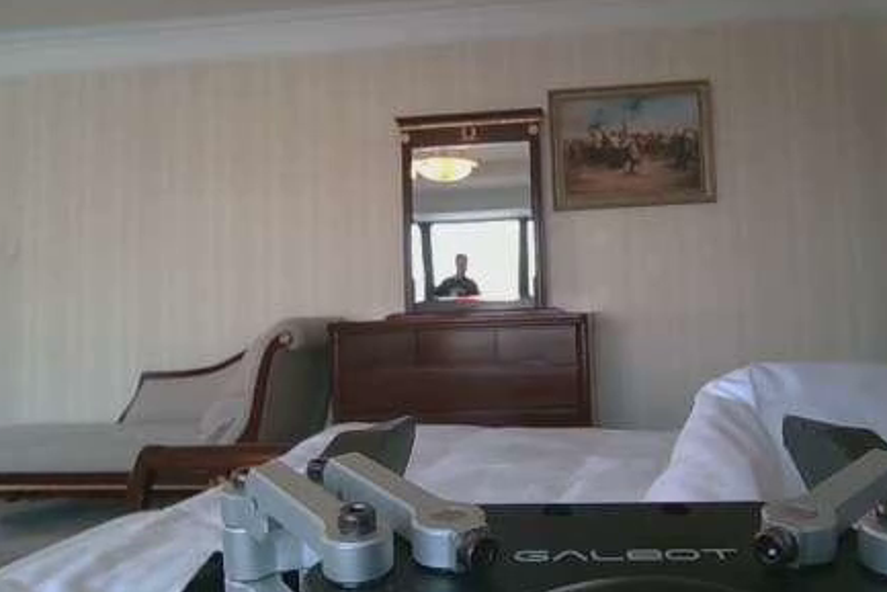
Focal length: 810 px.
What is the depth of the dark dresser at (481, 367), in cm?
353.5
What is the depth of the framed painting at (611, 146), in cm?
389.1
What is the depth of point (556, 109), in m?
3.95
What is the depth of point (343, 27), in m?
4.10
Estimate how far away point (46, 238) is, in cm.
418.7
